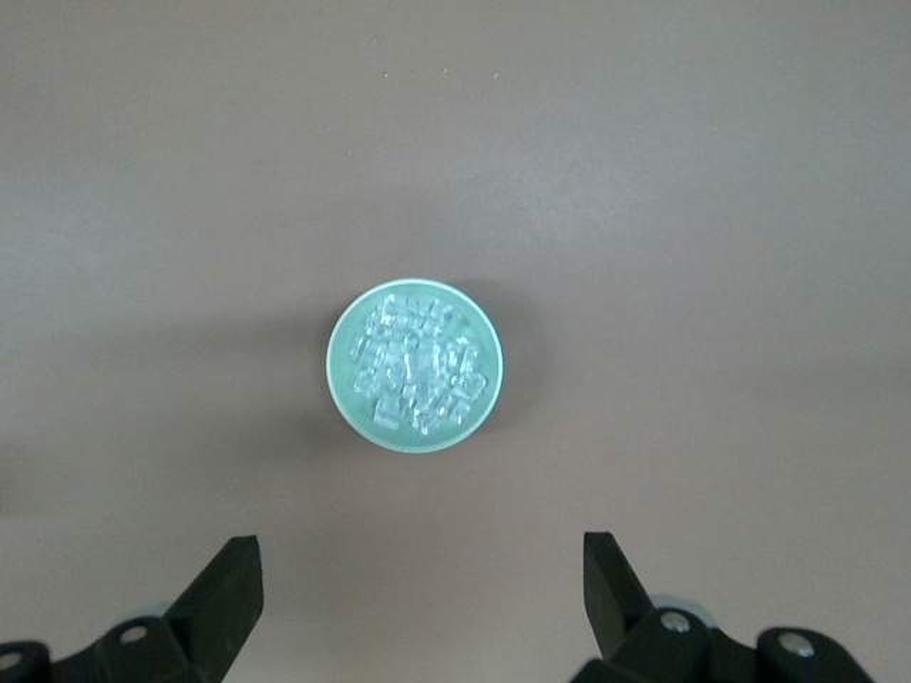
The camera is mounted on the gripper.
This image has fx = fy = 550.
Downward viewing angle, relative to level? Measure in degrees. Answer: 81 degrees
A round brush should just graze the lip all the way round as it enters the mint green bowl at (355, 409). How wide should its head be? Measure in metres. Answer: 0.128 metres
